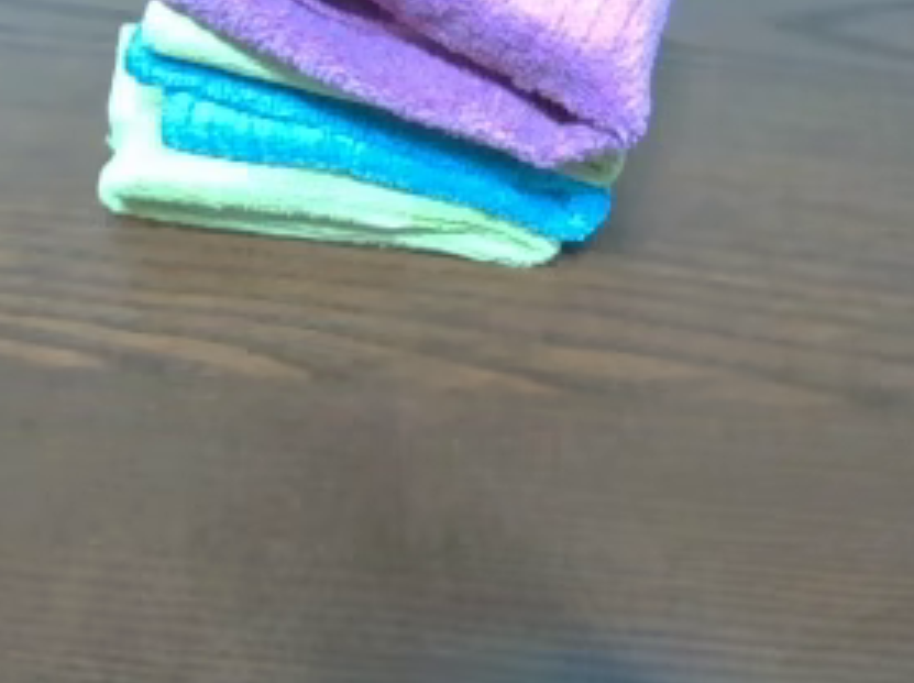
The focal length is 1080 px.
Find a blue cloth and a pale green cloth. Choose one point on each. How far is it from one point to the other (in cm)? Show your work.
Blue cloth: at (245, 120), depth: about 33.5 cm
Pale green cloth: at (173, 186), depth: about 34.8 cm
Difference across the image: about 3.1 cm
Depth difference = 34.8 - 33.5 = 1.3 cm
Straight-line distance = sqrt(difference across the image^2 + depth difference^2) = sqrt(3.1^2 + 1.3^2) = 3.4 cm
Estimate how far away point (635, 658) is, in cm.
25.6
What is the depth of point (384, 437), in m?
0.305
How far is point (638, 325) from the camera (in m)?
0.341
